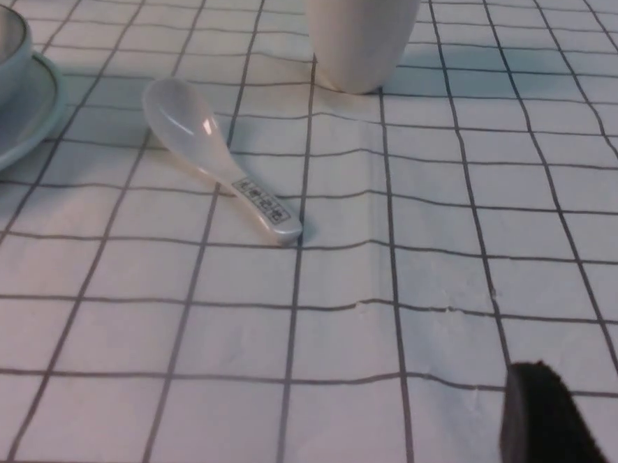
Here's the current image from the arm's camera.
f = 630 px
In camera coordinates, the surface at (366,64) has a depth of 16.5in.
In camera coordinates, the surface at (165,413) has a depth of 10.1in.
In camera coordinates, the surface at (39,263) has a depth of 12.5in.
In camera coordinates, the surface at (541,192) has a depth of 14.3in.
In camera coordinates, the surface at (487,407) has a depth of 10.1in.
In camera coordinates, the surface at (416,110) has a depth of 16.9in.
